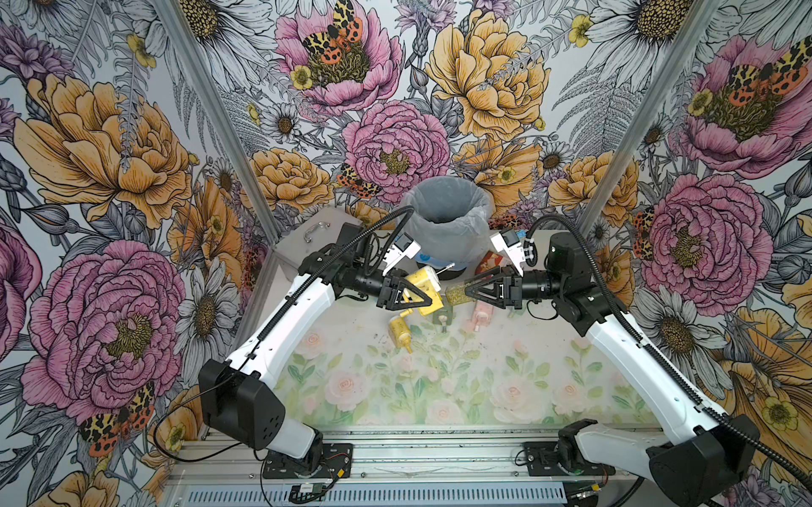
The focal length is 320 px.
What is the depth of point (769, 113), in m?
0.61
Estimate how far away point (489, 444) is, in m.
0.79
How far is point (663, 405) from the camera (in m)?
0.43
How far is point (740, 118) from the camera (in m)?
0.67
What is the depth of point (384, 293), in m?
0.61
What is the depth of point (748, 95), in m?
0.65
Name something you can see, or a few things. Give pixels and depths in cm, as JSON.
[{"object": "yellow pencil sharpener", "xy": [400, 333], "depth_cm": 88.3}]
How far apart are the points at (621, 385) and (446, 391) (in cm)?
47.1
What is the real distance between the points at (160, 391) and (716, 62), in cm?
143.7
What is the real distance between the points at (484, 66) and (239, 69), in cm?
63.8
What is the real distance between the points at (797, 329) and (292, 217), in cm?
135.4
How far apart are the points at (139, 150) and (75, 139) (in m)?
0.12
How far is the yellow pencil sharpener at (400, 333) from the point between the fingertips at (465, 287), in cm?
31.3
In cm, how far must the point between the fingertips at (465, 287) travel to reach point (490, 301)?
6.1
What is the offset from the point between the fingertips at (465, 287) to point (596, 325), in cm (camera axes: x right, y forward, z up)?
18.7, -13.6, -4.9
